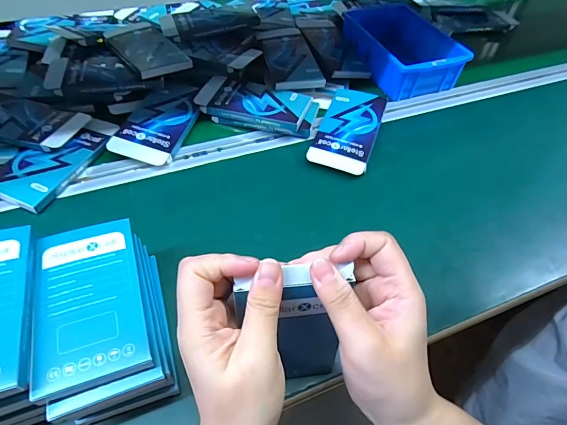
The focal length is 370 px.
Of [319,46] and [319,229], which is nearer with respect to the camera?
[319,229]

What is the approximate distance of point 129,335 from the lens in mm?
271

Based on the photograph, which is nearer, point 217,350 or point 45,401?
point 217,350

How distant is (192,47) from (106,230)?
1.211 ft

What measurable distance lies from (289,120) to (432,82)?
25.9 cm

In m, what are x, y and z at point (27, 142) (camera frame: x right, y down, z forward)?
(-0.307, -0.084, 0.448)

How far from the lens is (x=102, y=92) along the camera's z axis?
1.669 ft

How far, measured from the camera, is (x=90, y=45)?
22.30 inches

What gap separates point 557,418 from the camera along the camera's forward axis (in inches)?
18.12

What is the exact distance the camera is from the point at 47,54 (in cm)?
55.5

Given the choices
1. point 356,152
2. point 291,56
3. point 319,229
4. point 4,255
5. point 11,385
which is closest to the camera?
point 11,385

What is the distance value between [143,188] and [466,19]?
27.91 inches

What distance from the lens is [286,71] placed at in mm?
550

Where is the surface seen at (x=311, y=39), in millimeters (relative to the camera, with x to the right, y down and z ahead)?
(46, -288, 625)

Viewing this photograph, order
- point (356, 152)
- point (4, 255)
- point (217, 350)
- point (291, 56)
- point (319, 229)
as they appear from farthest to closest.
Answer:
point (291, 56), point (356, 152), point (319, 229), point (4, 255), point (217, 350)

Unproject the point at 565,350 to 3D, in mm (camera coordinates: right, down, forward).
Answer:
(349, 171, 463)

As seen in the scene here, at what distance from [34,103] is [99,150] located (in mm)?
119

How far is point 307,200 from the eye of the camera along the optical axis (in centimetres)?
44.8

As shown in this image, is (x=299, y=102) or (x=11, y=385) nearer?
(x=11, y=385)

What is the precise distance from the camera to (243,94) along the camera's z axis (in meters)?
0.529

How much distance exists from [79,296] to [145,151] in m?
0.227

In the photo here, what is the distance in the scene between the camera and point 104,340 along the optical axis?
26.7cm

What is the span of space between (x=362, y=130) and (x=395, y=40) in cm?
28.0
